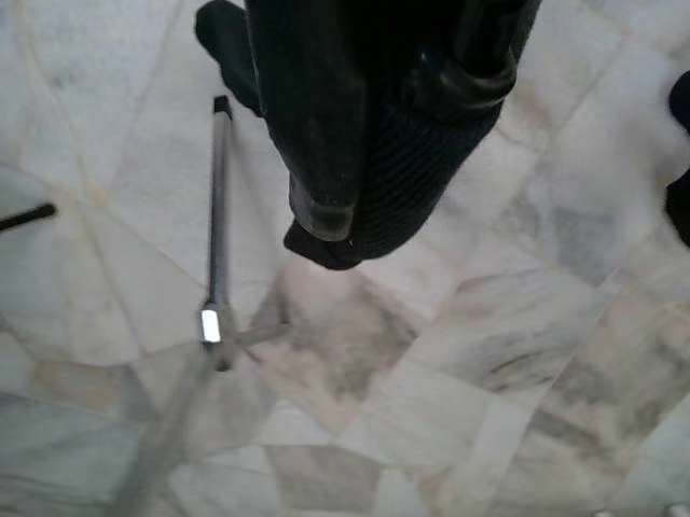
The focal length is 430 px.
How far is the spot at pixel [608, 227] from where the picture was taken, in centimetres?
Around 76.1cm.
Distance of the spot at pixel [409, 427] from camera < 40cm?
No.
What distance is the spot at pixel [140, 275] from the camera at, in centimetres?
Around 79.0cm.
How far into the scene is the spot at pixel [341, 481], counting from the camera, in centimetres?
Around 104.8cm.
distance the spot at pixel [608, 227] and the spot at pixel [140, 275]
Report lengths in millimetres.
Around 846mm.
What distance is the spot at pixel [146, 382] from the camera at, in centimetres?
Around 89.4cm.
